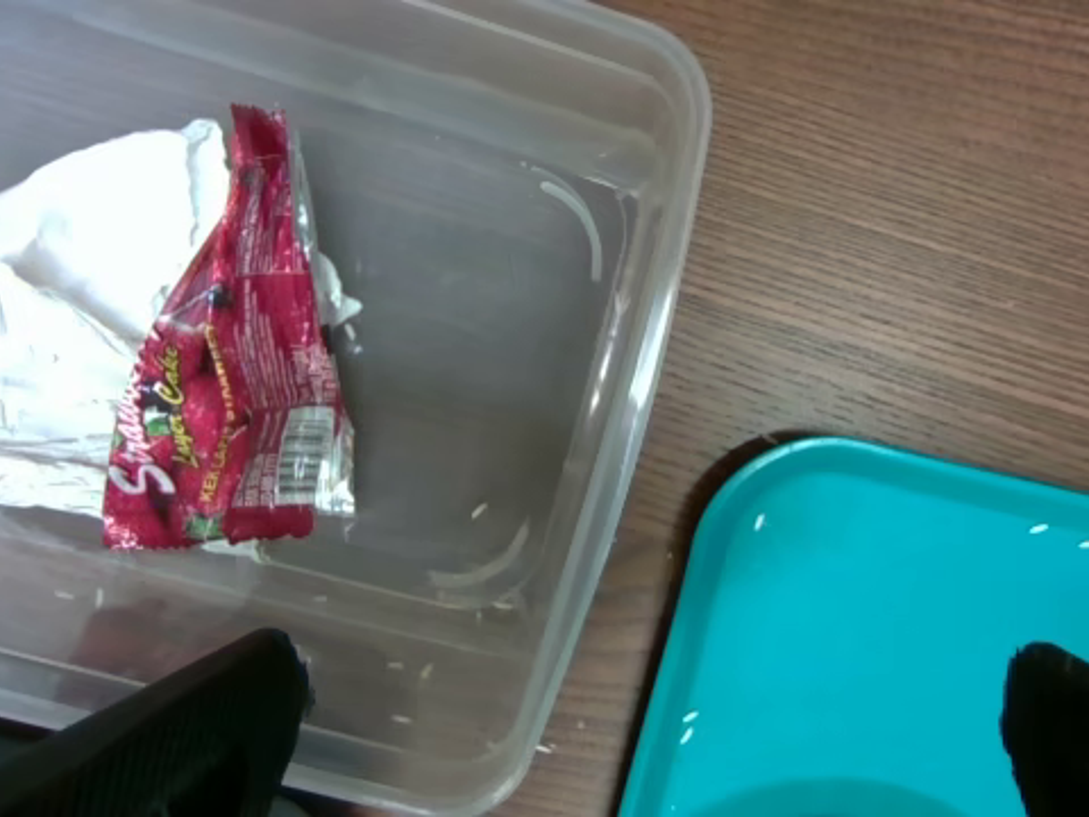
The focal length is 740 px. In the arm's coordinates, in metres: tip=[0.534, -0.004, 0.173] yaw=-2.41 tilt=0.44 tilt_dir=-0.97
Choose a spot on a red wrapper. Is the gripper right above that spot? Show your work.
Red wrapper: pixel (232, 441)
Spot straight below the gripper: (623, 492)
Gap right in the image ≈ -0.120 m
Gap up in the image ≈ 0.020 m
Image right, in the arm's axes = (cos(yaw), sin(yaw)) = (cos(-2.41), sin(-2.41)) = (-0.744, -0.668)
Image up, in the arm's axes = (-sin(yaw), cos(yaw)) = (0.668, -0.744)
Move = gap right * image right + gap up * image up = -0.120 * (-0.744, -0.668) + 0.020 * (0.668, -0.744) = (0.103, 0.065) m
New position = tip + move = (0.534, -0.004) + (0.103, 0.065) = (0.637, 0.061) m
Length of the move = sqrt(0.103^2 + 0.065^2) = 0.122 m
Lined up (within 0.02 m)? 0.122 >= 0.02, so no
